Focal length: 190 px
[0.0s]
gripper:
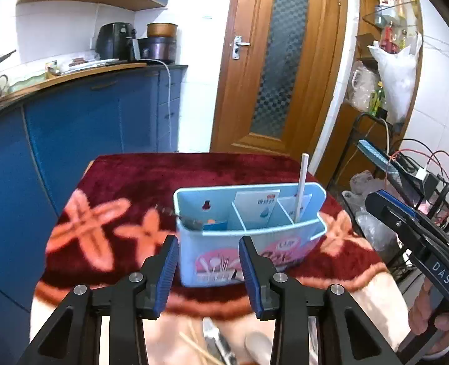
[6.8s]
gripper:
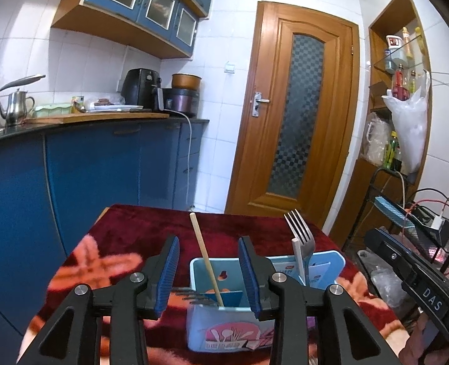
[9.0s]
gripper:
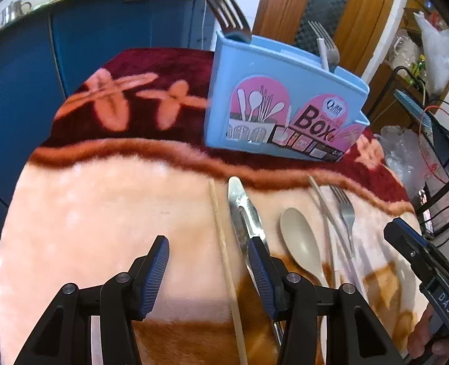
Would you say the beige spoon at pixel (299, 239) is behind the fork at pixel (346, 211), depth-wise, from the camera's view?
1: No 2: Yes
1
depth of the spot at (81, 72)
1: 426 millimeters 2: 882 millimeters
1
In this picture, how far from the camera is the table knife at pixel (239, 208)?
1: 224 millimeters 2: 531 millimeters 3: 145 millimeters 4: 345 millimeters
3
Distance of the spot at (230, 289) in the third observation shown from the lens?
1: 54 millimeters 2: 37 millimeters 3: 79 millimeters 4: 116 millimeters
4
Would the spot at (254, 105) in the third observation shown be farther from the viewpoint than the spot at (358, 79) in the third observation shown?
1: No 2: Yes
1
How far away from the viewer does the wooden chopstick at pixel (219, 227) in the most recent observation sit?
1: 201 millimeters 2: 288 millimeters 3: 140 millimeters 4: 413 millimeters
3
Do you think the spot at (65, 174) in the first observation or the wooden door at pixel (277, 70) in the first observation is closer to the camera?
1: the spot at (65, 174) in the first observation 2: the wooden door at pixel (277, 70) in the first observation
1
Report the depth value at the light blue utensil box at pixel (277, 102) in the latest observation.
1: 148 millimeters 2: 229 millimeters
1
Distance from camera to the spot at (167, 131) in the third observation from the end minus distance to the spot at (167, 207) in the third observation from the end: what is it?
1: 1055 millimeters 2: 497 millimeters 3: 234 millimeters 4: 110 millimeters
1
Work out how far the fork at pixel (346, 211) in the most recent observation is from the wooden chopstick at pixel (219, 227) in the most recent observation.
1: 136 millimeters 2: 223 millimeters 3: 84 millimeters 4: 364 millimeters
1
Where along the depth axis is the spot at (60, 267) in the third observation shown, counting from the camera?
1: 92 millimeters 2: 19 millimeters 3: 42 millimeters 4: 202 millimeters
1
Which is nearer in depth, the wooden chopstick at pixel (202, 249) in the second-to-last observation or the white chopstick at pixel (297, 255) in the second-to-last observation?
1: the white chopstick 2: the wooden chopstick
2
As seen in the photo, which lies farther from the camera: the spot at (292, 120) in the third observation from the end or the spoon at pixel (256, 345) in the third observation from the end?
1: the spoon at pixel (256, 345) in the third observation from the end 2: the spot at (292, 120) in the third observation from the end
2
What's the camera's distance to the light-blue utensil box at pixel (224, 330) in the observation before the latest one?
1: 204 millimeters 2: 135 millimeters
2
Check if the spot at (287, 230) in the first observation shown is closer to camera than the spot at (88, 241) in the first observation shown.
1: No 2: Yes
2
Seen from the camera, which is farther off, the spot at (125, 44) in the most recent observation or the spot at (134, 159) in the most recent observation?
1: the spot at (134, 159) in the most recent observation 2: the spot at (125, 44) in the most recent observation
2
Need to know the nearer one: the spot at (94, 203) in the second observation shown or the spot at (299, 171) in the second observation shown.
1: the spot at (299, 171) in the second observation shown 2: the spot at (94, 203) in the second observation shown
2
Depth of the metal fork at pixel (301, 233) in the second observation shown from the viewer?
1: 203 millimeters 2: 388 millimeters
1
